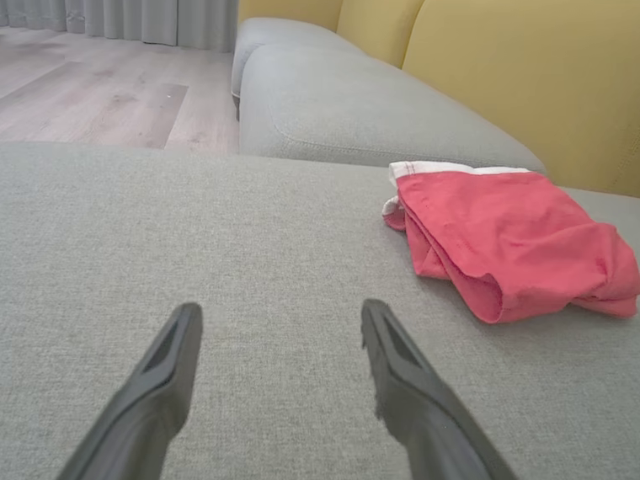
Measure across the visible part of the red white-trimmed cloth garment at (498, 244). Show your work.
Real span ~ 15.8 cm
Opposite edges: (407, 237), (633, 256)
Span in pixels = sqrt((633 - 407)**2 + (256 - 237)**2) = 227 px
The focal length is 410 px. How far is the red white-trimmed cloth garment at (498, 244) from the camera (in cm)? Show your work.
Distance = focal length * real span / span in pixels = 410 * 15.8 / 227 = 28.5 cm
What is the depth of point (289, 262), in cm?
29.2
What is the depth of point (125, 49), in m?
3.04
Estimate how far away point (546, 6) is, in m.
0.87
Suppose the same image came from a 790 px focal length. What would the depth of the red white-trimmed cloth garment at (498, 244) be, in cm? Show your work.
Distance = focal length * real span / span in pixels = 790 * 15.8 / 227 = 55.0 cm
